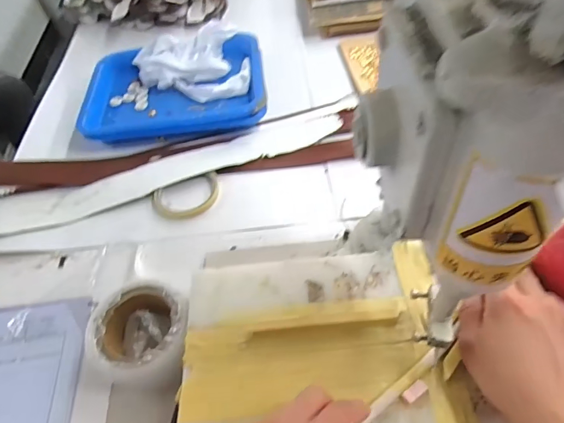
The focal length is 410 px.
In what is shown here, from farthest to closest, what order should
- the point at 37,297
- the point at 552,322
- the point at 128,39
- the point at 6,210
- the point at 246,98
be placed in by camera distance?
1. the point at 128,39
2. the point at 246,98
3. the point at 6,210
4. the point at 37,297
5. the point at 552,322

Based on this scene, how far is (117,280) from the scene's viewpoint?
48.3 cm

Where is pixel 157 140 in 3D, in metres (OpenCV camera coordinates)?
(-0.188, -0.108, 0.623)

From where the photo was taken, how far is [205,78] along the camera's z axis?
0.666 metres

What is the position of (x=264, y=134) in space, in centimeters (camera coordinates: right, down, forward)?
(-2.6, -11.4, 61.3)

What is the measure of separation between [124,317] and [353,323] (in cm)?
23.4

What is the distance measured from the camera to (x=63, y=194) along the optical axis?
574 millimetres

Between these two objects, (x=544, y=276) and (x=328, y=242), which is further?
(x=328, y=242)

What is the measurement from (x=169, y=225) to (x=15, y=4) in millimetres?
1769

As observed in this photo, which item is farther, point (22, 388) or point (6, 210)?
point (6, 210)

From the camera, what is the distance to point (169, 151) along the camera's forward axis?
0.615 metres

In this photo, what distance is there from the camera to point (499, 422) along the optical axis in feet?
1.029

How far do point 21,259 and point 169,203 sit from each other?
0.630 ft

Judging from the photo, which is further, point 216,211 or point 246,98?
point 246,98

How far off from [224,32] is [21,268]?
48.5 cm

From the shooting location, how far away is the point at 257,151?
0.590 metres

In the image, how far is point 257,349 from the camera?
36.4 cm

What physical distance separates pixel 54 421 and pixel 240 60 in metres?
0.569

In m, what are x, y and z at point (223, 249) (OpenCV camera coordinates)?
(-0.071, 0.046, 0.504)

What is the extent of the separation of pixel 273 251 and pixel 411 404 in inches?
9.05

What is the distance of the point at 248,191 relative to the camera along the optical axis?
1.816 feet

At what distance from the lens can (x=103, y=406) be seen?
40.2 cm

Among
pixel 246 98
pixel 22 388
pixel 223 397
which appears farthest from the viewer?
pixel 246 98
